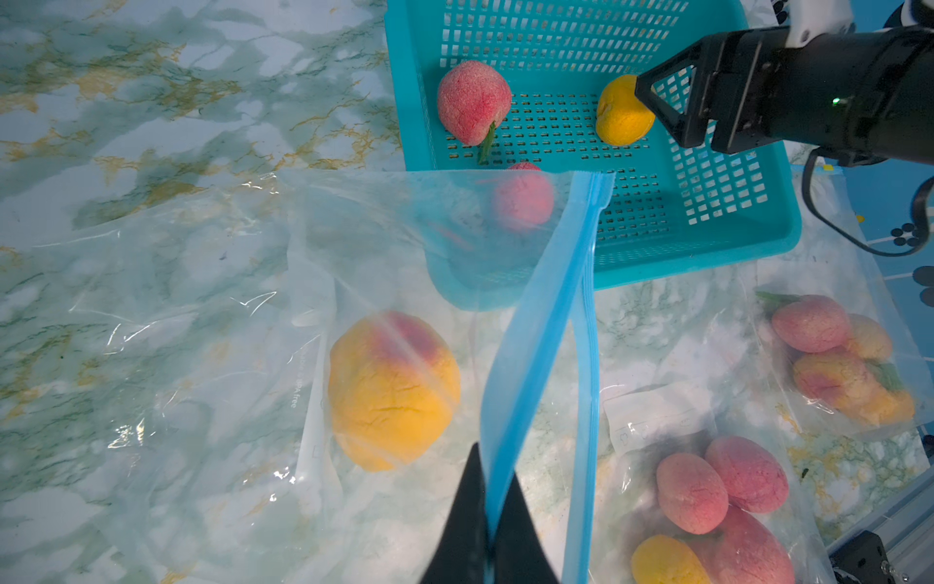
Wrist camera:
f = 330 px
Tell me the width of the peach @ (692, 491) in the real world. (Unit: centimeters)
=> 6.1cm
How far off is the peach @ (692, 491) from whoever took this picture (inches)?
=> 11.8in
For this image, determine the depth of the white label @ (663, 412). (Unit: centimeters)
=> 35.9cm
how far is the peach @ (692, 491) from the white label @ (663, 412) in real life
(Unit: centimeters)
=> 7.4cm
